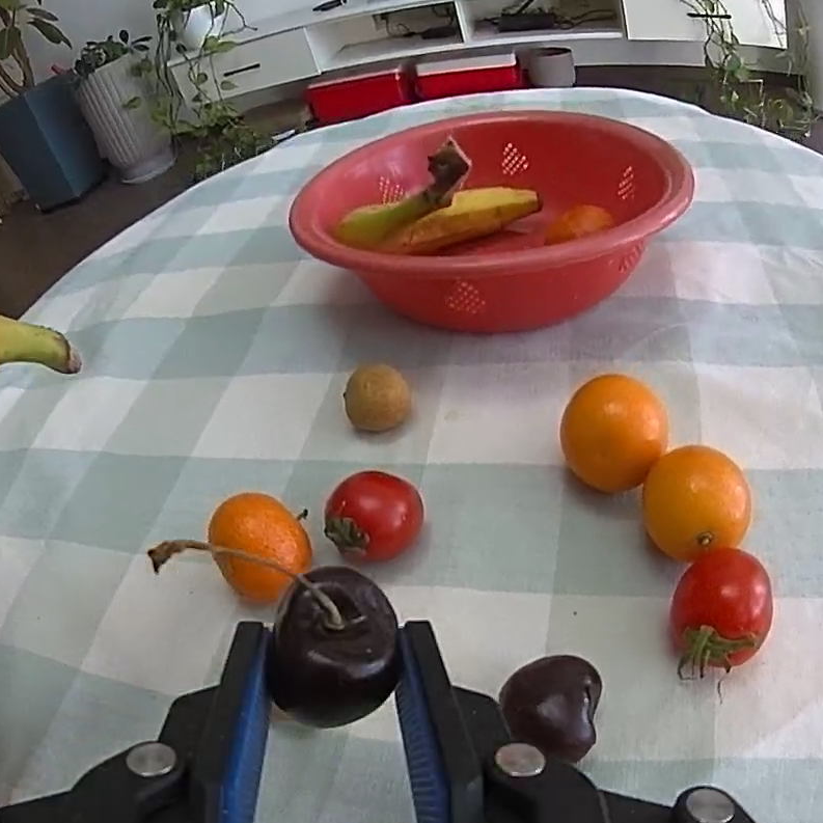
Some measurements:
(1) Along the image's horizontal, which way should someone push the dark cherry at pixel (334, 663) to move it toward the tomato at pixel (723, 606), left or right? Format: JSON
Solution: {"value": "right"}
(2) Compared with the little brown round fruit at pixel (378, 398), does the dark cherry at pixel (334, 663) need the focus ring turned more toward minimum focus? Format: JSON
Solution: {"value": "yes"}
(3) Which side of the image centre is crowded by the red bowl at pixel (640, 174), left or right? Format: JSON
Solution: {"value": "right"}
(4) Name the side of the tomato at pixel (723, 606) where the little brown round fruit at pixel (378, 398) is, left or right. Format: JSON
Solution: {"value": "left"}
